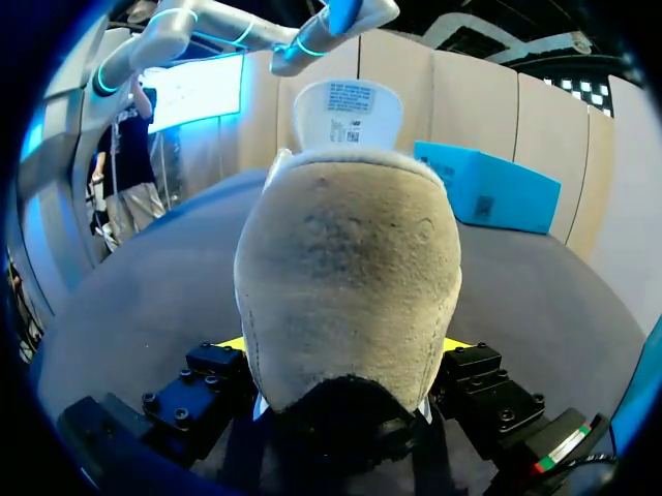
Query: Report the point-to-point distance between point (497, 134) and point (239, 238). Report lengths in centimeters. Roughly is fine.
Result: 206 cm
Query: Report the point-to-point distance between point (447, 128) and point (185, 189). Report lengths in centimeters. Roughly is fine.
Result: 271 cm
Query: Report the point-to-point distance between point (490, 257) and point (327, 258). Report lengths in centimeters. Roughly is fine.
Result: 29 cm
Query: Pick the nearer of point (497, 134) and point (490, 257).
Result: point (490, 257)
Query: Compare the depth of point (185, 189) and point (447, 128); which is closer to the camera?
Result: point (447, 128)
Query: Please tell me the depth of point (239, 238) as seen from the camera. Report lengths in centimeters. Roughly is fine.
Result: 28 cm
